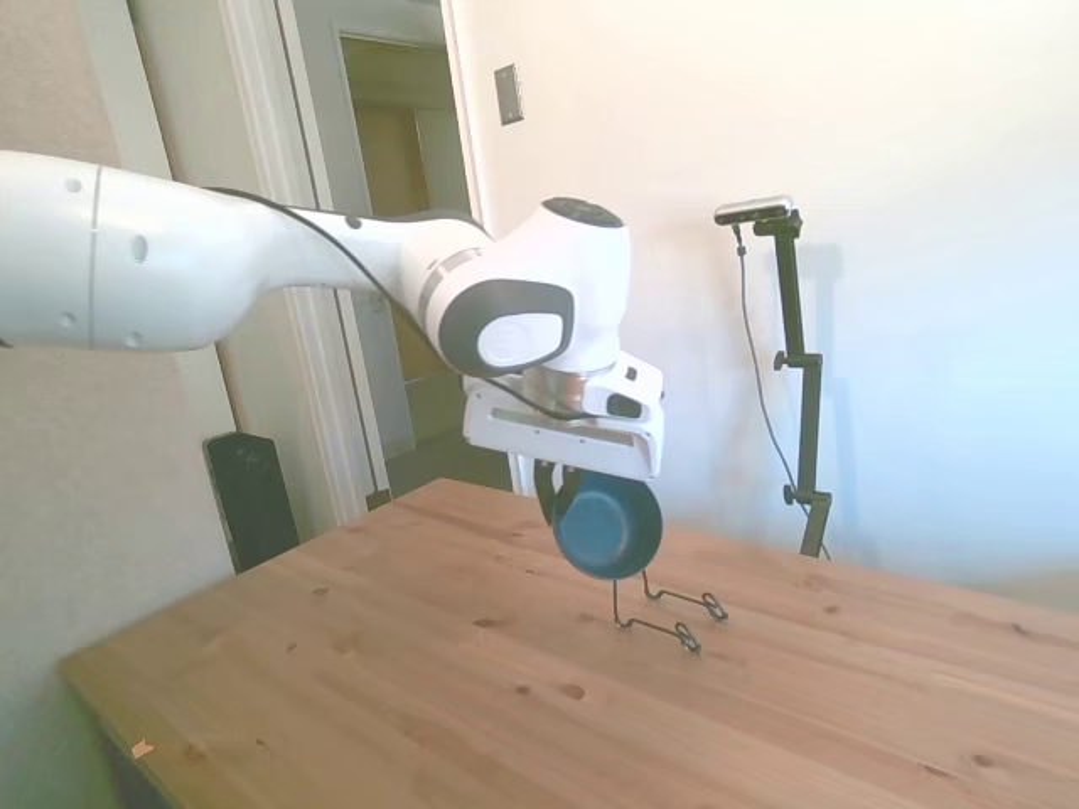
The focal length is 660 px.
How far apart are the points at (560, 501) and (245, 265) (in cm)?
39.4
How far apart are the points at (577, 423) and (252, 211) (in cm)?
33.0
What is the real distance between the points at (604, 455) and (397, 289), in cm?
24.8
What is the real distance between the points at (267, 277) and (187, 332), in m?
0.084
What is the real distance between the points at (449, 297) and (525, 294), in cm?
5.6
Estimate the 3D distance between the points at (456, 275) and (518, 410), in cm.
18.0
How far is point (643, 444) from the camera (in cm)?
61.8
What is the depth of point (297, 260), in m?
0.518
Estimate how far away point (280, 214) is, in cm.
49.1
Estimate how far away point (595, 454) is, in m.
0.642
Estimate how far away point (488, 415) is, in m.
0.653
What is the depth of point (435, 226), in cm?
56.7
